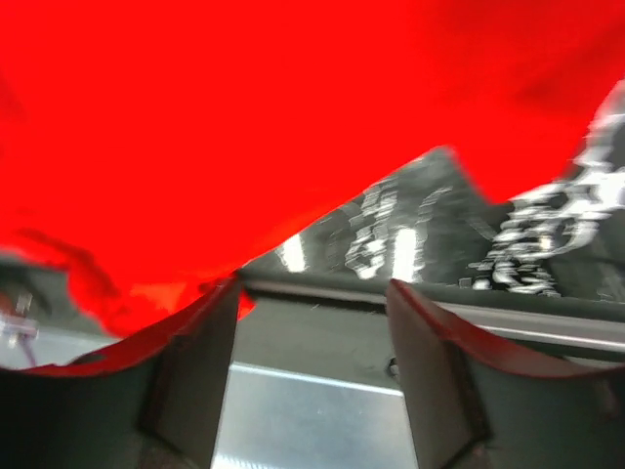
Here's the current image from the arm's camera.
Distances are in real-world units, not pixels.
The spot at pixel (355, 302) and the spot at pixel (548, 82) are 207 mm apart.
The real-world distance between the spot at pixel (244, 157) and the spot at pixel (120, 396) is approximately 207 mm.
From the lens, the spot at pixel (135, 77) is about 230 mm away.
